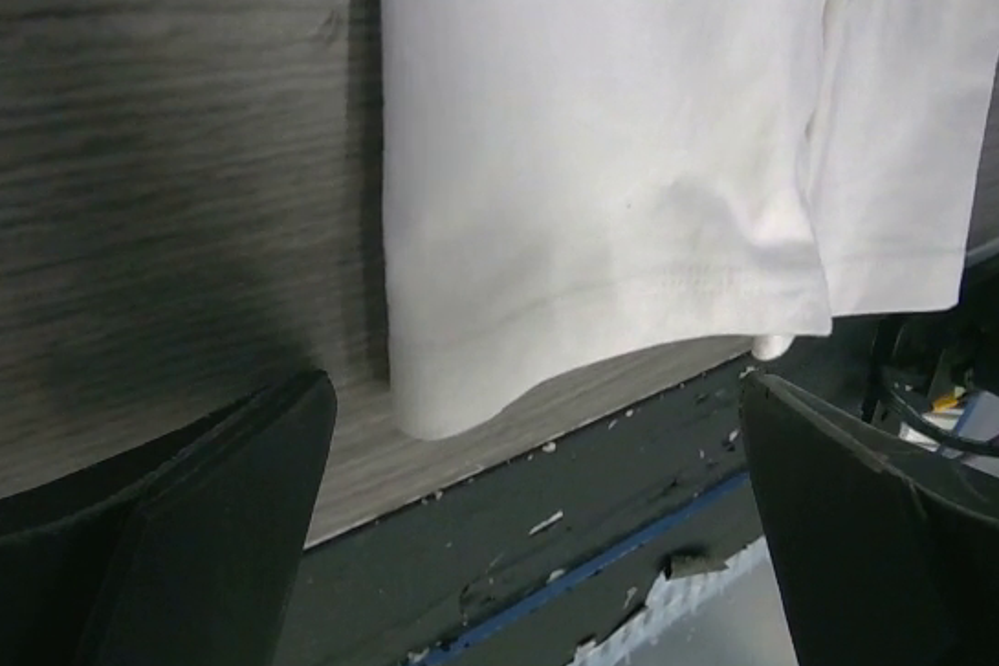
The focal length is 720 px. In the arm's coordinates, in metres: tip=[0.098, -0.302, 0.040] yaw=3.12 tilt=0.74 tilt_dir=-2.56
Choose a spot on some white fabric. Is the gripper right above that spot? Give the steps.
White fabric: at (686, 85)
Where the gripper would land: (482, 351)
Gap right in the picture ≈ 0.061 m
Gap up in the picture ≈ 0.051 m
Picture right, in the arm's axes = (cos(yaw), sin(yaw)) = (cos(3.12), sin(3.12)) = (-1.000, 0.022)
Picture up, in the arm's axes = (-sin(yaw), cos(yaw)) = (-0.022, -1.000)
Move = gap right × picture right + gap up × picture up = 0.061 × (-1.000, 0.022) + 0.051 × (-0.022, -1.000) = (-0.062, -0.050) m
New position = tip + move = (0.098, -0.302) + (-0.062, -0.050) = (0.036, -0.352) m
Length of the move = √((-0.062)² + (-0.050)²) = 0.080 m
Lined up (within 0.02 m)? 0.080 ≥ 0.02, so no
